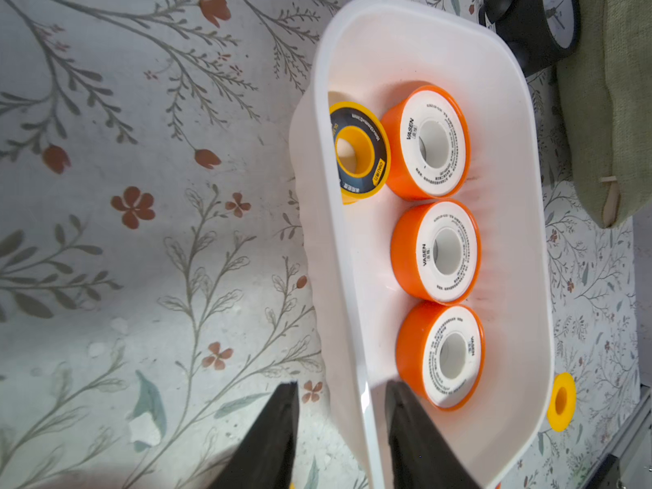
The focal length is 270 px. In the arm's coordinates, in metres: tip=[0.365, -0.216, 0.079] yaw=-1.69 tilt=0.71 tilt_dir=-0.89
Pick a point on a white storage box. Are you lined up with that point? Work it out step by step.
White storage box: at (391, 46)
Spot straight below the gripper: (286, 338)
Offset right in the picture ~ 0.049 m
Offset up in the picture ~ 0.154 m
Picture right, in the arm's axes = (cos(yaw), sin(yaw)) = (cos(-1.69), sin(-1.69)) = (-0.119, -0.993)
Picture up, in the arm's axes = (-sin(yaw), cos(yaw)) = (0.993, -0.119)
Move = offset right * picture right + offset up * picture up = 0.049 * (-0.119, -0.993) + 0.154 * (0.993, -0.119) = (0.147, -0.067) m
Target = tip + move = (0.365, -0.216) + (0.147, -0.067) = (0.512, -0.283) m
Distance to move = sqrt(0.147**2 + (-0.067)**2) = 0.162 m
Lined up (within 0.02 m)? 0.162 >= 0.02, so no
